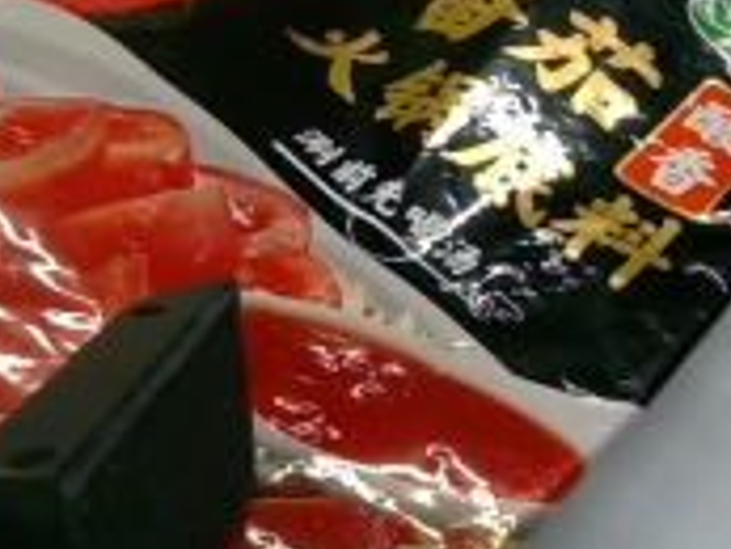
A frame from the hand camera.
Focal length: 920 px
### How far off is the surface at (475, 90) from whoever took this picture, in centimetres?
15.3cm

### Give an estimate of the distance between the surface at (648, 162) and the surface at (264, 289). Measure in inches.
2.6in

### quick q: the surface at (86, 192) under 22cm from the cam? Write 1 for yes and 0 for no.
1

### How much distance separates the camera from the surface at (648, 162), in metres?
0.144m

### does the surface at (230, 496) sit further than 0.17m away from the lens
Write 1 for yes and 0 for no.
0

